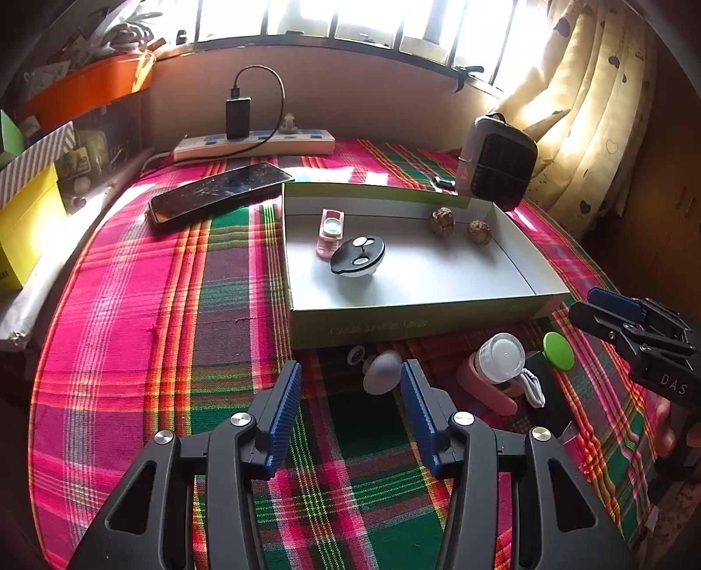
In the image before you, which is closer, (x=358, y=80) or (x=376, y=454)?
(x=376, y=454)

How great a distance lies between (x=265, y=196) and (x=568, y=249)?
46.8 centimetres

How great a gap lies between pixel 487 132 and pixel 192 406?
1.319 ft

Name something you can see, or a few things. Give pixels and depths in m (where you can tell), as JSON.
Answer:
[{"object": "black-topped white dome", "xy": [357, 259], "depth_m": 0.184}, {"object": "clear-capped pink bottle", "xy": [500, 358]}, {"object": "shallow green-edged box", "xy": [416, 327], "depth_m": 0.158}, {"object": "green disc", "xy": [559, 351], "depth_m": 0.145}, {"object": "dark phone", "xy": [219, 191], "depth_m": 0.240}, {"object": "power strip", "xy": [295, 146], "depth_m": 0.355}]

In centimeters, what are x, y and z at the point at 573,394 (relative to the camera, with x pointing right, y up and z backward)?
(18.4, -7.9, -15.5)

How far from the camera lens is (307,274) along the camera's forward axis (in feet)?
0.626

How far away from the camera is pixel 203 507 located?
8.4cm

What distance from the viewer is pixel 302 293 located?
0.178 m

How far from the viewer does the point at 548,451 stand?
0.054 metres

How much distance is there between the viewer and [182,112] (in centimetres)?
36.8

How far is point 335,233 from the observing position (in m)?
0.192

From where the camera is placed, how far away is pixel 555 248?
32.5 centimetres

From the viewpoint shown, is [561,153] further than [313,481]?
Yes

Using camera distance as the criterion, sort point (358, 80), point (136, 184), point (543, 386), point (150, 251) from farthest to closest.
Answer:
point (358, 80)
point (136, 184)
point (150, 251)
point (543, 386)

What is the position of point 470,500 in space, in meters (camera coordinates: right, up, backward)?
(0.028, -0.046, -0.044)

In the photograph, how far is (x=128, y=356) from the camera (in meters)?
0.124

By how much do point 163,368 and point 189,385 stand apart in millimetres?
22

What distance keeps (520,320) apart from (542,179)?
0.721 metres
